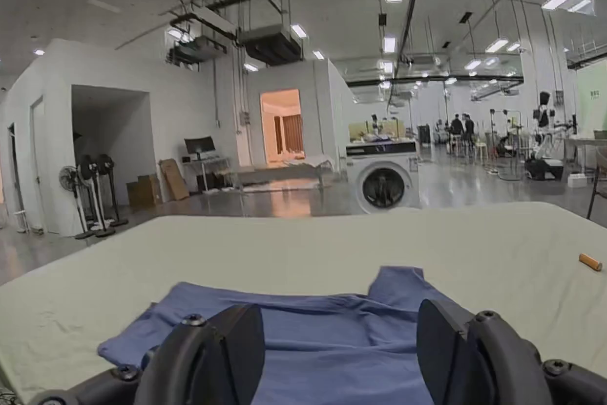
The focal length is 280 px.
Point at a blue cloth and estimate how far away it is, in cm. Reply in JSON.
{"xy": [342, 377], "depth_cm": 34.1}
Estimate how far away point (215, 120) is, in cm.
671.7
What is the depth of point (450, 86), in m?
8.08
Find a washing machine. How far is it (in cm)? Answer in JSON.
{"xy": [381, 168], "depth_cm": 230.3}
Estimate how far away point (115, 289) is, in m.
0.56
